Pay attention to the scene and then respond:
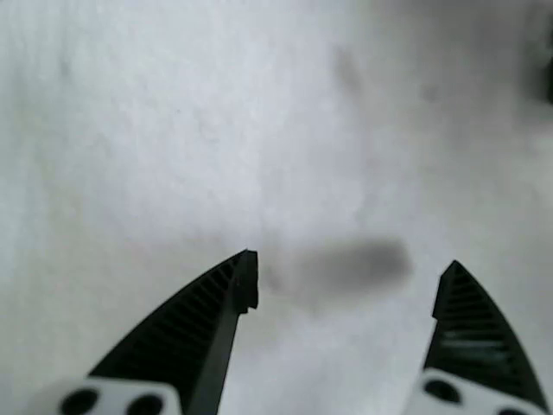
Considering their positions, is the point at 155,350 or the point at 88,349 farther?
the point at 88,349

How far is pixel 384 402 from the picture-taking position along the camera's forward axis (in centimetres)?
12.8

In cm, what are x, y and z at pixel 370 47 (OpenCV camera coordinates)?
(3.3, -5.7, 13.9)

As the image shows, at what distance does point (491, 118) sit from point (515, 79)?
0.053ft

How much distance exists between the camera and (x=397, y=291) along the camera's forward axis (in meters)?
0.13

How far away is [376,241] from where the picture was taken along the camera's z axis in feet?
0.44

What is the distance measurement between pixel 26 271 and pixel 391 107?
0.14 meters

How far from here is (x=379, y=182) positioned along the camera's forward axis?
0.442 ft

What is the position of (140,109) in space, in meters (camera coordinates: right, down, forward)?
(-0.050, -0.036, 0.143)

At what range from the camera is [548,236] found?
0.13 m

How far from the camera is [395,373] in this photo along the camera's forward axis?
5.08 inches

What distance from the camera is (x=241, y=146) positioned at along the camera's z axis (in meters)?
0.14

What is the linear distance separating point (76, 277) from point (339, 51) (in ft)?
0.40

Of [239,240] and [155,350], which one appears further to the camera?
[239,240]

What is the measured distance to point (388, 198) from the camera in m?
0.13

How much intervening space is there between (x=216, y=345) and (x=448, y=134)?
0.10 metres

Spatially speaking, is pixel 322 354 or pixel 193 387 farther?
pixel 322 354

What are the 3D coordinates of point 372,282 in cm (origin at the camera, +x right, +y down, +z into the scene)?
(3.3, 2.5, 13.2)

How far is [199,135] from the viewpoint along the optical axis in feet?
0.46

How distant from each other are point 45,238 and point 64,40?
7.4cm

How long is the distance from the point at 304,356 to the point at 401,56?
109mm
